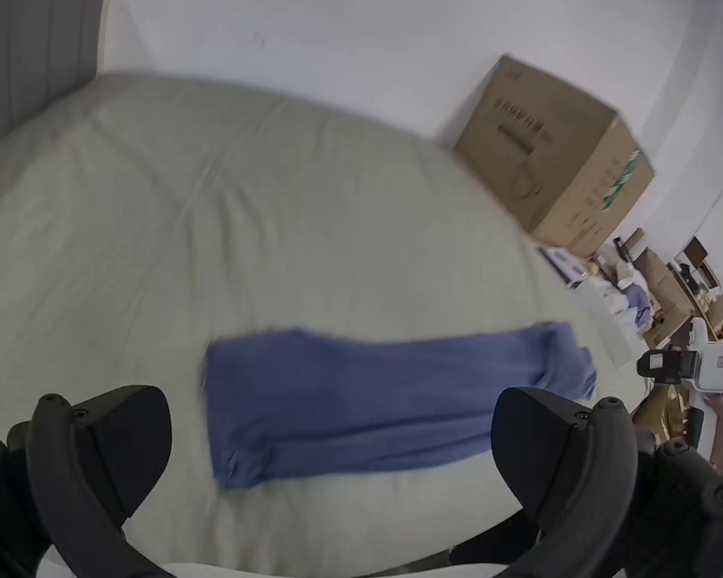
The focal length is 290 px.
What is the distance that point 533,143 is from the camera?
2.686ft

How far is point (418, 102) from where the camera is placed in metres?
1.010

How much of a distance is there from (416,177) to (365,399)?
621 mm

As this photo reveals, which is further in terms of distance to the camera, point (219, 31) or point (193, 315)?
point (219, 31)

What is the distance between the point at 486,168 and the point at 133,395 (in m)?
1.219

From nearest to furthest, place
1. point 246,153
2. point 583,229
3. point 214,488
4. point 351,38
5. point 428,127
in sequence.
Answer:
point 214,488
point 246,153
point 351,38
point 583,229
point 428,127

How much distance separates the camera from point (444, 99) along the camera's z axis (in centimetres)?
101.6

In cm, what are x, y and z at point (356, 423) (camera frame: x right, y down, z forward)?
(-0.3, 13.1, 27.0)

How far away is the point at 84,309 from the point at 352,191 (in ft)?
1.562

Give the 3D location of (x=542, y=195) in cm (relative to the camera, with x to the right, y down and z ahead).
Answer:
(58.6, -27.6, 79.9)

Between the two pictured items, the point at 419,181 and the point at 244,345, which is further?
the point at 419,181

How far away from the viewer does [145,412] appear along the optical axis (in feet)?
0.209

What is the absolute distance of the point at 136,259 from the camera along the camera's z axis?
0.268m

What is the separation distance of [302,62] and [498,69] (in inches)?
32.35

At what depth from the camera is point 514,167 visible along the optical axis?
90.1cm

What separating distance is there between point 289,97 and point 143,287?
2.685 ft

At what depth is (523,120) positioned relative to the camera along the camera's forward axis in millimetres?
848

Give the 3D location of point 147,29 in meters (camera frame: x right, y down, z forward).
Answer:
(-0.703, -0.843, 0.521)

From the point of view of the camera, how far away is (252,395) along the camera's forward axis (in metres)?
0.245

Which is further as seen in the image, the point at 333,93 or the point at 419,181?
the point at 333,93

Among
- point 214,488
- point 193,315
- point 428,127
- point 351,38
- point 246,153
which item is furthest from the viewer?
point 428,127

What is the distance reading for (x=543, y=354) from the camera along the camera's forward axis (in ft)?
1.528

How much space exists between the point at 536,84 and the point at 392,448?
3.853ft
